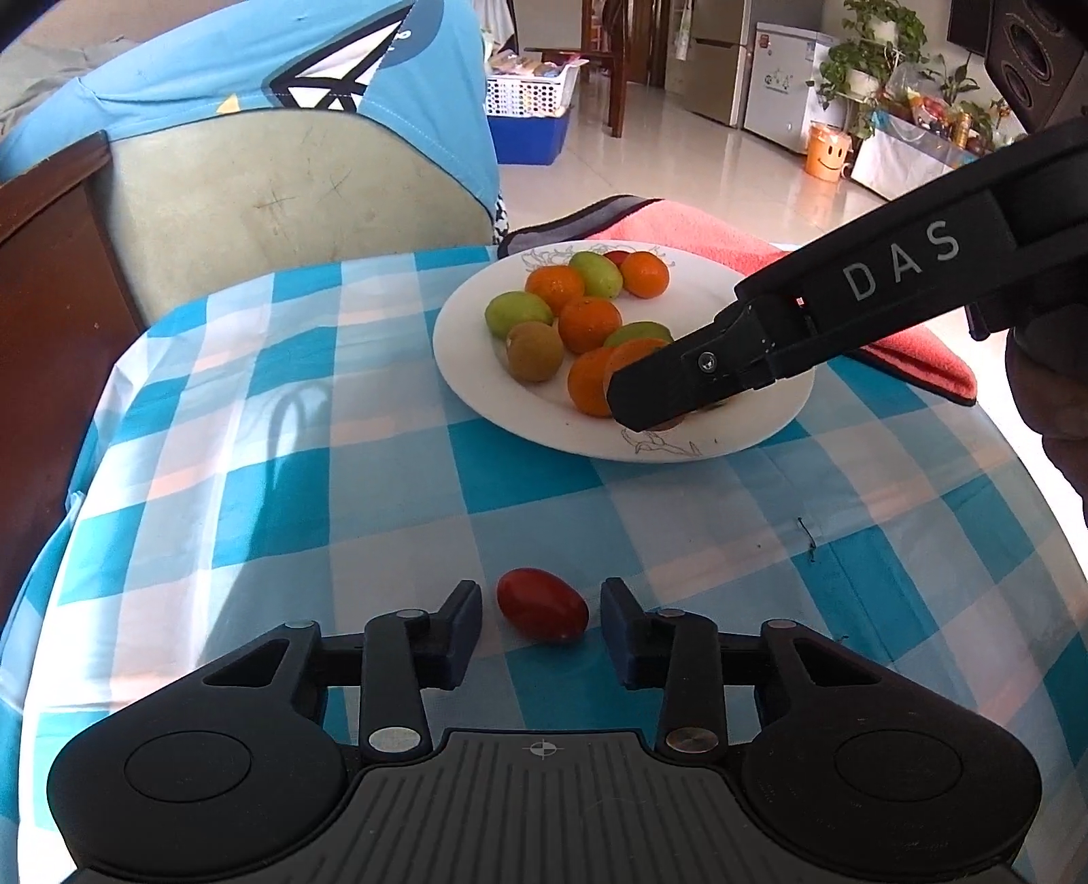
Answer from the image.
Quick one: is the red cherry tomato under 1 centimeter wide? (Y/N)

N

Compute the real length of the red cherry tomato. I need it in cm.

3.2

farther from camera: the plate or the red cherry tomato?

plate

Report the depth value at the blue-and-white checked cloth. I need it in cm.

22.7

